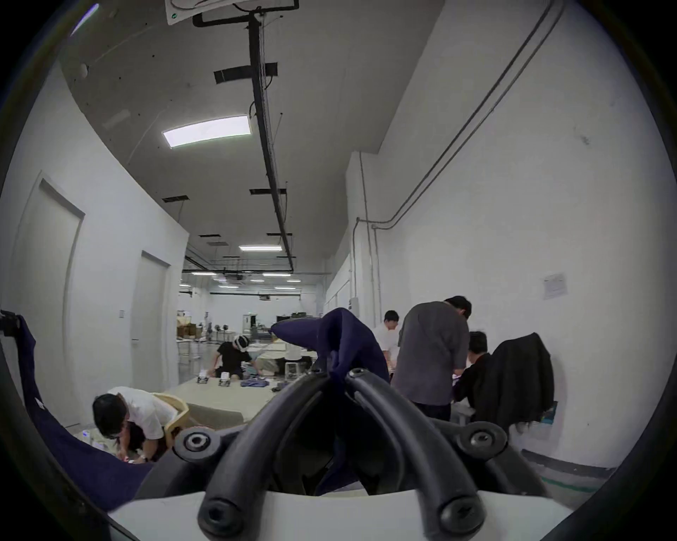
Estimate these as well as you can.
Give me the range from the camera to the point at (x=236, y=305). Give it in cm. 725.9 cm
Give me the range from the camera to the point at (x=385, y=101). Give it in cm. 297.4 cm
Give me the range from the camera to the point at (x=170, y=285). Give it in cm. 272.6 cm
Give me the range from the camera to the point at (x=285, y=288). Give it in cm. 784.6 cm
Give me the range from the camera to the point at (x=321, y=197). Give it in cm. 618.6 cm
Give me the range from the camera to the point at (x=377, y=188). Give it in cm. 417.2 cm
